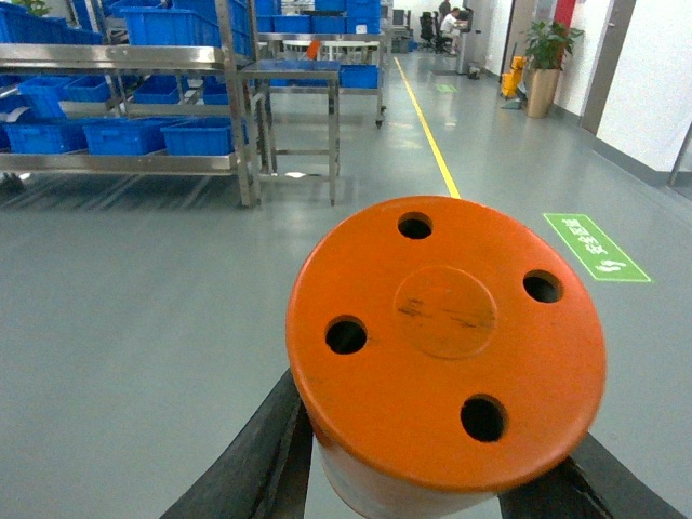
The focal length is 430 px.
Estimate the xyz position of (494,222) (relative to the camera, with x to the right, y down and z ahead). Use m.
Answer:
(0.023, -0.008, 0.070)

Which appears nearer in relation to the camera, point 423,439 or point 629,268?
point 423,439

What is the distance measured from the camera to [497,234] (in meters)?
0.07

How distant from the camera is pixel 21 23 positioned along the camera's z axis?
2.05 m

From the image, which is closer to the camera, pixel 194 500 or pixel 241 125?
pixel 194 500

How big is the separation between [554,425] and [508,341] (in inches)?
0.55

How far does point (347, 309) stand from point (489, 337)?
21mm

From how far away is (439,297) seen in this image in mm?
64

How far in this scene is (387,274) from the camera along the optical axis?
2.60 inches

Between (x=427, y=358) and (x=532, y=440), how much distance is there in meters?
0.02

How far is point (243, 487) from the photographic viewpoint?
64mm

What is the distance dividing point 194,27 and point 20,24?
2.745 ft

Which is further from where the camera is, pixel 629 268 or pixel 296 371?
pixel 629 268

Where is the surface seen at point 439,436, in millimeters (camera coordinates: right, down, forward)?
(12, 24, 62)

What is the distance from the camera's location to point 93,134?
2.26m

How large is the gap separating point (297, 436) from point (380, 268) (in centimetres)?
3.1

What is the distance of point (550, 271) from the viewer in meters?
0.07

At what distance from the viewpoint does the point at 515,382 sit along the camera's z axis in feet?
0.21

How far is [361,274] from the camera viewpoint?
66 mm

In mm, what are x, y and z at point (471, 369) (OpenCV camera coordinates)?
(17, 14, 63)

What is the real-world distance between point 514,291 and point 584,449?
0.091 feet
